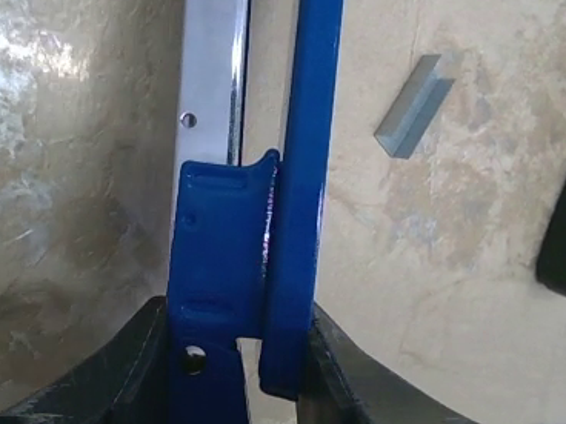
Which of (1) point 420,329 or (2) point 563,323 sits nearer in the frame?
(1) point 420,329

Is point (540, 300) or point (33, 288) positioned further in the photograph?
point (540, 300)

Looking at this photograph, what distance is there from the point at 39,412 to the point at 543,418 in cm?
32.6

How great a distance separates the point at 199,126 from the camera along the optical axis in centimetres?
12.6

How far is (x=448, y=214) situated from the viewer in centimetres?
24.4

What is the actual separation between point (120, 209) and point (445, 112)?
0.133m

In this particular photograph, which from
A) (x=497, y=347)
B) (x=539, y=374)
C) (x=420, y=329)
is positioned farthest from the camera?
(x=539, y=374)

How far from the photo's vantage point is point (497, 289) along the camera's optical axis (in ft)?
0.915

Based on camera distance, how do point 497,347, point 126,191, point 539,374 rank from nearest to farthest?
point 126,191
point 497,347
point 539,374

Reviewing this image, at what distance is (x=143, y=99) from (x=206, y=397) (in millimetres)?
75

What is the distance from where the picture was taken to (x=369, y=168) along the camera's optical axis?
0.688 ft

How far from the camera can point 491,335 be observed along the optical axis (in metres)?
0.282

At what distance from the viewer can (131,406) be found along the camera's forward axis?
8.4cm

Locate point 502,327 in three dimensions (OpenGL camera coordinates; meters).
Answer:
(0.102, -0.055, -0.287)

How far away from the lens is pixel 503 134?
258 mm

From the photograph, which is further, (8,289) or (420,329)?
(420,329)

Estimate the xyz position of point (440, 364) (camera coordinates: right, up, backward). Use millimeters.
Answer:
(67, -66, -260)

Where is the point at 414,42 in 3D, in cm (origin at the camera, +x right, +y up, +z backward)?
(4.5, 5.8, -21.3)

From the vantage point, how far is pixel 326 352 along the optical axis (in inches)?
4.23

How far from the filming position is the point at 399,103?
212mm

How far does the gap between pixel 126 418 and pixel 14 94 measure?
0.083 m

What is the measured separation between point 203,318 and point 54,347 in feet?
0.163

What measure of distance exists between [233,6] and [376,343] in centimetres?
14.4
